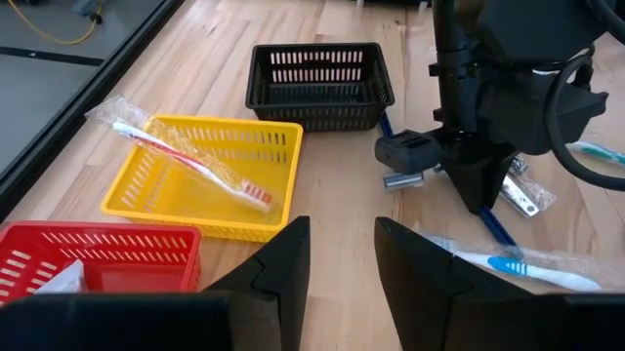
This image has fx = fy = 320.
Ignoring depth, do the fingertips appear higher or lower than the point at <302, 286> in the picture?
Higher

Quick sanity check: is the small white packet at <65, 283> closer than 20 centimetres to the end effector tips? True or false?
False

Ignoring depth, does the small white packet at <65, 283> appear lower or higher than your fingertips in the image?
Lower

